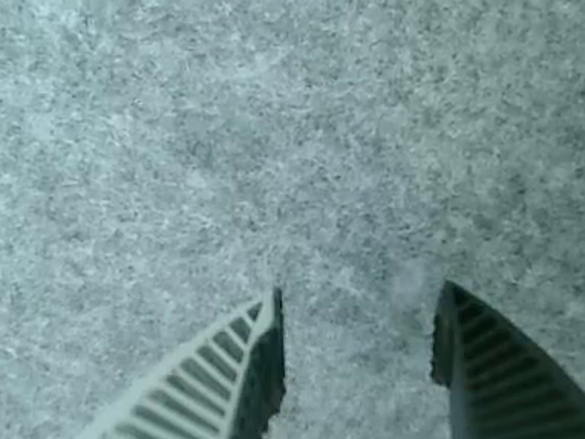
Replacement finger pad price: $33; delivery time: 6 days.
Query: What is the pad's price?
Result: $33
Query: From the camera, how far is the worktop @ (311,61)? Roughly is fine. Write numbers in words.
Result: sixteen centimetres
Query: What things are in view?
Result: Two gripper fingers and a grey surface.
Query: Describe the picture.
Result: Two ribbed gripper fingers point in from the bottom edge over a bare, mottled grey surface.
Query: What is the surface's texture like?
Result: It is mottled grey and looks fibrous, like felt.
